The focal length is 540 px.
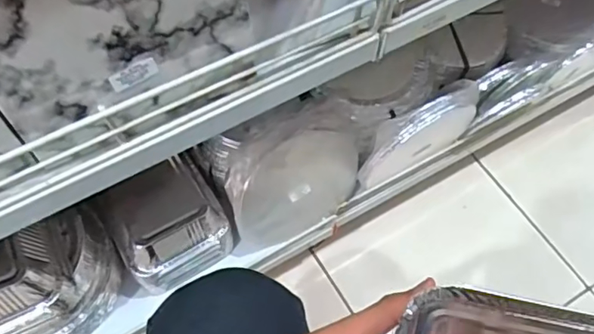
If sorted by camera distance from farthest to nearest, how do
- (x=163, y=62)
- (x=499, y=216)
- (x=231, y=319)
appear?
(x=499, y=216) > (x=231, y=319) > (x=163, y=62)

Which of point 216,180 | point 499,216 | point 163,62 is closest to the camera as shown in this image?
point 163,62

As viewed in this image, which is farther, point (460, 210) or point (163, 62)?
point (460, 210)

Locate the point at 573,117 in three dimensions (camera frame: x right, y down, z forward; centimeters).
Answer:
(60.3, -10.8, 117.2)

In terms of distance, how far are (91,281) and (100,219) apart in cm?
10.6

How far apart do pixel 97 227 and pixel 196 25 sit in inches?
20.76

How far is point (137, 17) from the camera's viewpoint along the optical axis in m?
0.342

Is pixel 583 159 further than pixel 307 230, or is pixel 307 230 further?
pixel 583 159

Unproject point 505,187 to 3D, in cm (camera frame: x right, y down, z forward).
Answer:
(42.1, 4.0, 108.5)

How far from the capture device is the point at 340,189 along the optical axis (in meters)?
0.840

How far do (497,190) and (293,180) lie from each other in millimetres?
516

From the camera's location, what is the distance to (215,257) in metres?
0.809

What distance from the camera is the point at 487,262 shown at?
1.008m

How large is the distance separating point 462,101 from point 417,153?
0.100 meters

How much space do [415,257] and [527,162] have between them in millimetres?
321

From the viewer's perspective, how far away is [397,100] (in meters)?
0.767

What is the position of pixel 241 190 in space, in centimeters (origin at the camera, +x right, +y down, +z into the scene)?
(-7.5, 3.2, 72.7)

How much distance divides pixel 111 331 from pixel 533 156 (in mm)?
876

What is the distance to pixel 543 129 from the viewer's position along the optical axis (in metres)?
1.141

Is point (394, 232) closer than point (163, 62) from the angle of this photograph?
No

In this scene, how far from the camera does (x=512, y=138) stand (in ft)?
3.590

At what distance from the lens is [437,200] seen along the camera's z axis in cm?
108.4

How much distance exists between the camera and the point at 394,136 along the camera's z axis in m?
0.750
